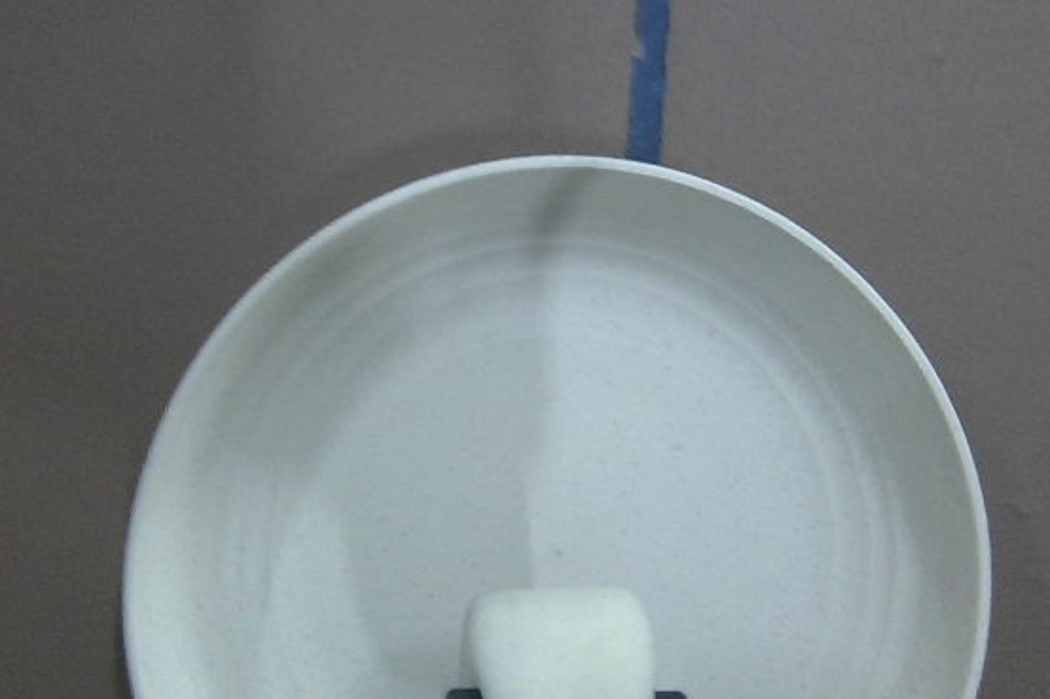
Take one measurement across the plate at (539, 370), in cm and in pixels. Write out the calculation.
Physical size: about 20.2 cm
Edges: (156, 439), (963, 439)
Size in the image = 963 - 156 = 807 px
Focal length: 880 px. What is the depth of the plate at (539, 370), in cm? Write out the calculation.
Depth = focal length * physical size / size in the image = 880 * 20.2 / 807 = 22.0 cm
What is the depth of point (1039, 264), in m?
0.242
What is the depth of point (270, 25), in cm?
23.7
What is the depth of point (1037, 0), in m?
0.244
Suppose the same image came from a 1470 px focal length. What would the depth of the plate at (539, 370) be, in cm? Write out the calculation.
Depth = focal length * physical size / size in the image = 1470 * 20.2 / 807 = 36.8 cm
